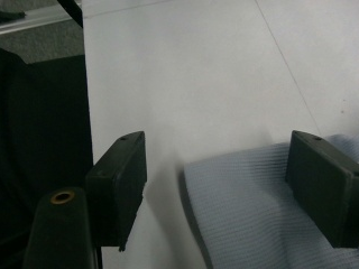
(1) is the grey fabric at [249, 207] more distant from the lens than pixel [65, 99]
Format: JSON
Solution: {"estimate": false}
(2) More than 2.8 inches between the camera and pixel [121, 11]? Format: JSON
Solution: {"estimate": true}
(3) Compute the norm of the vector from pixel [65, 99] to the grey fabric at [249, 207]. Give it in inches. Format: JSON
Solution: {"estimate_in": 7.8}
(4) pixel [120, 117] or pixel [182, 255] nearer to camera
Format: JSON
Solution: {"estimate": "pixel [182, 255]"}
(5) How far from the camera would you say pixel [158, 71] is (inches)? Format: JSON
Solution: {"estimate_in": 5.4}
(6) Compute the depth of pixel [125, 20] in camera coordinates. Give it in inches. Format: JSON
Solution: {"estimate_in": 6.0}
